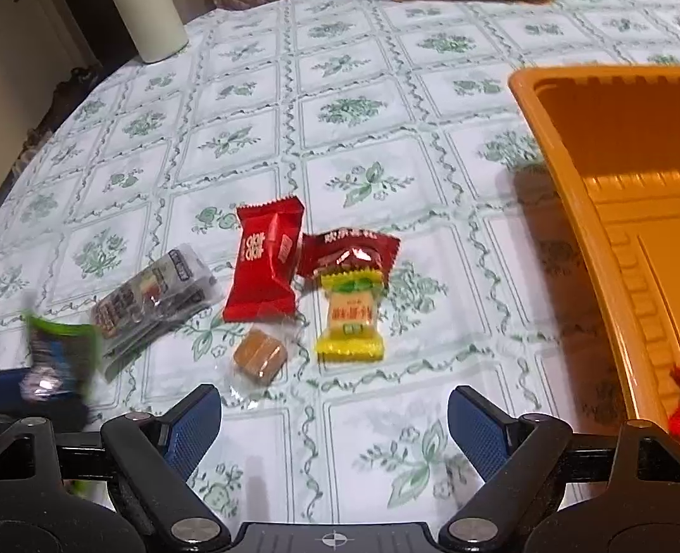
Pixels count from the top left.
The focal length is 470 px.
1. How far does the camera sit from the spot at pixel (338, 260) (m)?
I'd estimate 0.244 metres.
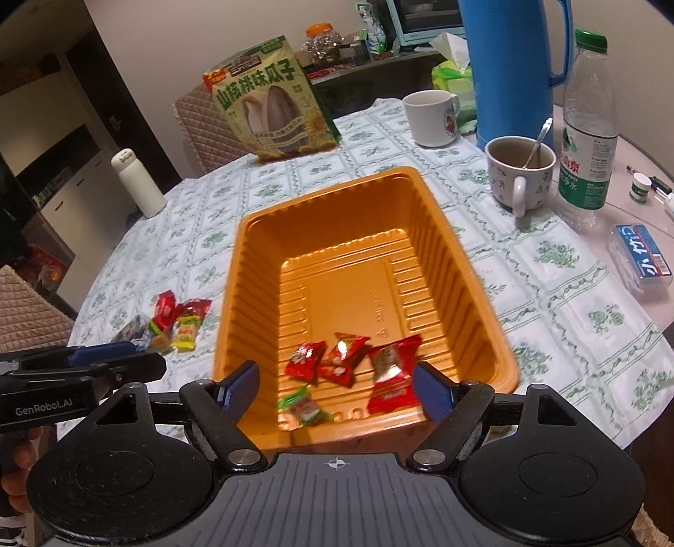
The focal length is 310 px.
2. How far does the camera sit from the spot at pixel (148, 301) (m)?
I'd estimate 0.441 metres.
